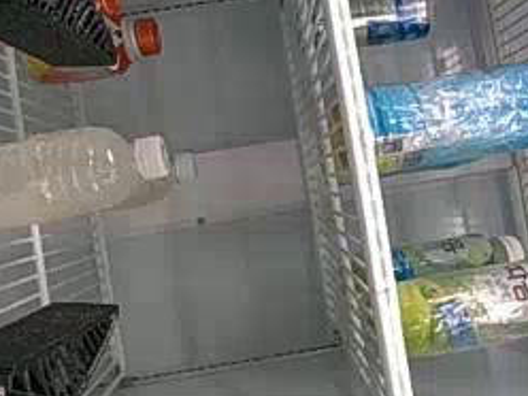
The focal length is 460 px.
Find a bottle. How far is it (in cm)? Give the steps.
Location: (56, 177)
Edge pixels: (39, 135), (55, 221)
Size in pixels = √((55 − 39)² + (221 − 135)²) = 87 px
True size ≈ 6.0 cm
Distance from the camera = focal length × true size ÷ size in pixels = 460 × 6.0 ÷ 87 = 31.7 cm
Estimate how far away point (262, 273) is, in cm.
61.1
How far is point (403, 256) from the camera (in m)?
0.452
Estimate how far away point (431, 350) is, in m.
0.328
